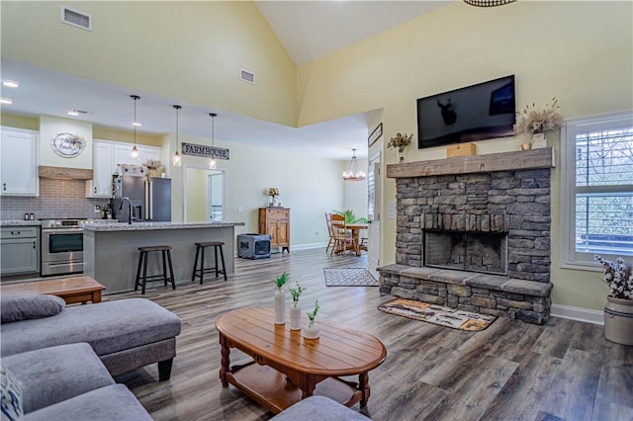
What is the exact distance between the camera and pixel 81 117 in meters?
6.29

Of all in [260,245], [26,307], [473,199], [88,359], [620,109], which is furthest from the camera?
[260,245]

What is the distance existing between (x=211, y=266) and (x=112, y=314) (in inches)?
146

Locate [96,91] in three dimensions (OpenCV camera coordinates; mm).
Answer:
(-3209, -1738, 4840)

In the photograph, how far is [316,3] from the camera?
18.0ft

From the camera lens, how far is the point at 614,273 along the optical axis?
315cm

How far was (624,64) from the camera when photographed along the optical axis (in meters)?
3.45

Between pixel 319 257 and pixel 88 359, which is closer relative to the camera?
pixel 88 359

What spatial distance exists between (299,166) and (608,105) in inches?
293

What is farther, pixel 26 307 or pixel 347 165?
pixel 347 165

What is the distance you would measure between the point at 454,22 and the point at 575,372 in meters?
4.43

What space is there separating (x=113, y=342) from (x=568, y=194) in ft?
14.9

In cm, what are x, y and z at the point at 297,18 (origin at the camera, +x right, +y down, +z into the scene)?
(-35, -345, 595)

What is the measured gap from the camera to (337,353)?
75.0 inches

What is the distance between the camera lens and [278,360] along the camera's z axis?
1.83 metres

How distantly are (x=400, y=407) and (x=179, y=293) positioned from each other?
3.71 m

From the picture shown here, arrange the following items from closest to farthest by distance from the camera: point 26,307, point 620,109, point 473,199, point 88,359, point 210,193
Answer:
1. point 88,359
2. point 26,307
3. point 620,109
4. point 473,199
5. point 210,193

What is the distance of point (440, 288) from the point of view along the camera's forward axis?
13.9 ft

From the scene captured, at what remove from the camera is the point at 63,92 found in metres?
4.91

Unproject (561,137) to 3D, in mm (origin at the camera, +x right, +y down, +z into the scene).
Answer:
(2792, -829, 3785)

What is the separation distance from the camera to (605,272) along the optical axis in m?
3.23

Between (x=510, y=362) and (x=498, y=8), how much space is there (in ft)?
13.7

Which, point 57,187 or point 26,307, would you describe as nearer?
point 26,307
